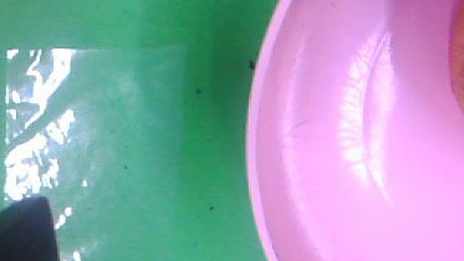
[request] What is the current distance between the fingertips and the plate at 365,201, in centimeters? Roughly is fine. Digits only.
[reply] 11
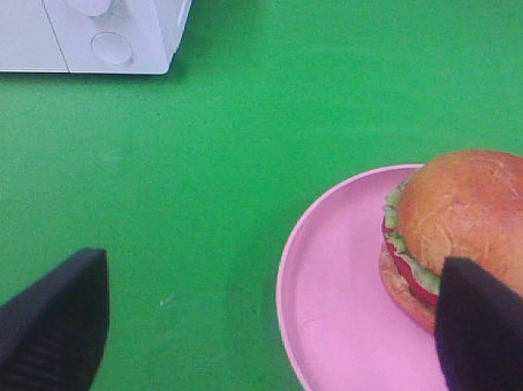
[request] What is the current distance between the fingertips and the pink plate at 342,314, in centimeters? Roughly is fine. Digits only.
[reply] 28
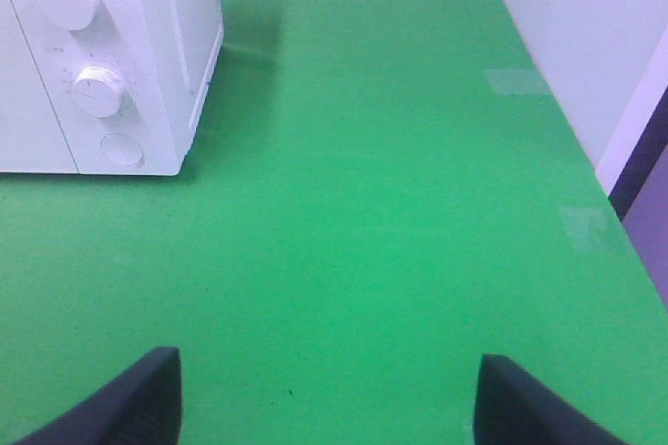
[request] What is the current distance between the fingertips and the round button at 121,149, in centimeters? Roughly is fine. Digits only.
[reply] 43
